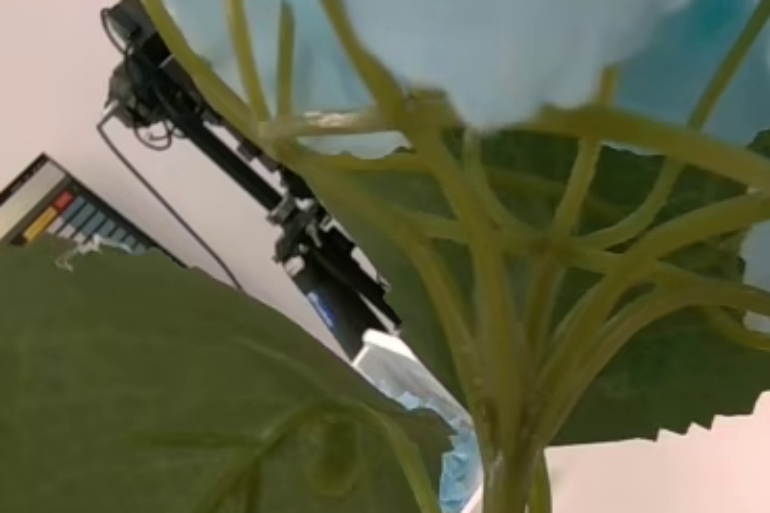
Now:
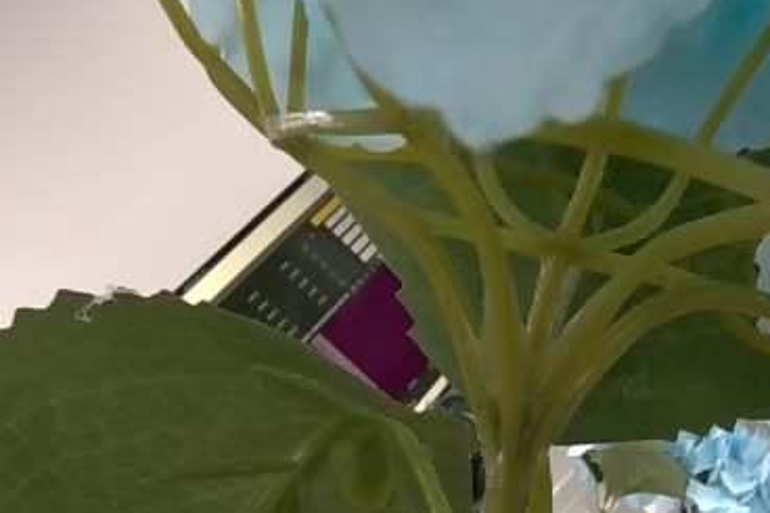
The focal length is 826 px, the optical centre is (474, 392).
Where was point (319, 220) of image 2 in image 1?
[33, 233]
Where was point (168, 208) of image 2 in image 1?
out of view
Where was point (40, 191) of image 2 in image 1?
out of view
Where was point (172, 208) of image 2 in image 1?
out of view
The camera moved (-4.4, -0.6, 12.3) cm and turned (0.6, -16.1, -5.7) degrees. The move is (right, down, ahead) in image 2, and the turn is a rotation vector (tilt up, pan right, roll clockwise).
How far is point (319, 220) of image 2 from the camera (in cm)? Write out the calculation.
In image 1: (33, 233)
Lens distortion: small
Corrected for the turn = (33, 233) rotated by (-0.6, 16.1, 5.7) degrees = (314, 229)
Disparity in y = 229 − 220 = 9 px, too small to triangulate
Estimated depth ≈ 210.2 cm
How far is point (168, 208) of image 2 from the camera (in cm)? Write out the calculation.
In image 1: out of view, so can't triangulate
Estimated depth ≈ 219.1 cm
